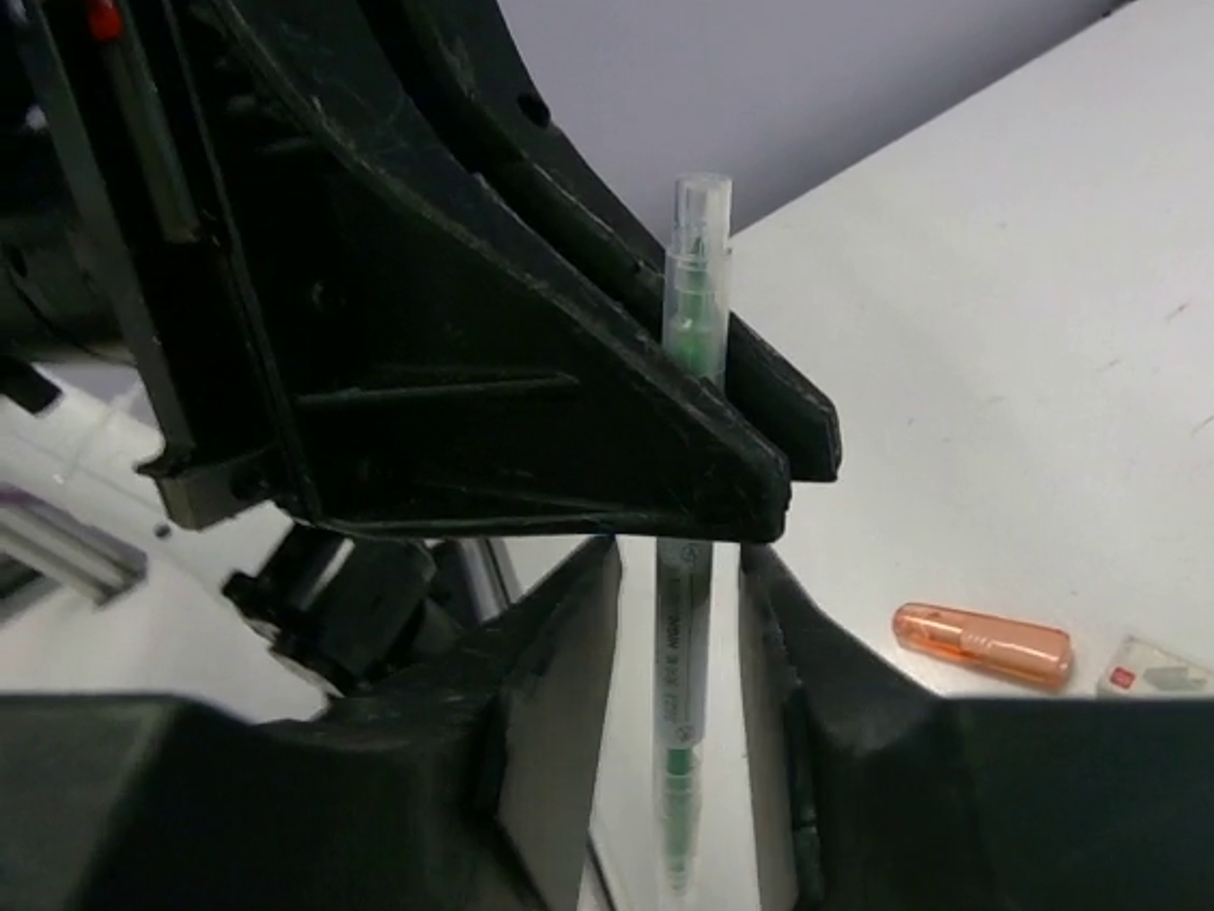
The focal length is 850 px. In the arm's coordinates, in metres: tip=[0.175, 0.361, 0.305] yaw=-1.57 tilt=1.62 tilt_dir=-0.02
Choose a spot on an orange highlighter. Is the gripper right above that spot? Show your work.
Orange highlighter: at (1025, 651)
Spot straight below the gripper: (674, 558)
Gap right in the image ≈ 0.063 m
Gap up in the image ≈ 0.113 m (as if seen from straight overhead; perspective puts the point's pixel below the landing spot)
Image right, in the arm's axes = (cos(yaw), sin(yaw)) = (cos(-1.57), sin(-1.57)) = (0.001, -1.000)
Image up, in the arm's axes = (-sin(yaw), cos(yaw)) = (1.000, 0.001)
Move = gap right × image right + gap up × image up = 0.063 × (0.001, -1.000) + 0.113 × (1.000, 0.001) = (0.113, -0.063) m
Target = tip + move = (0.175, 0.361) + (0.113, -0.063) = (0.288, 0.298) m
Length of the move = √(0.113² + (-0.063)²) = 0.129 m
Lined up (within 0.02 m)? 0.129 ≥ 0.02, so no
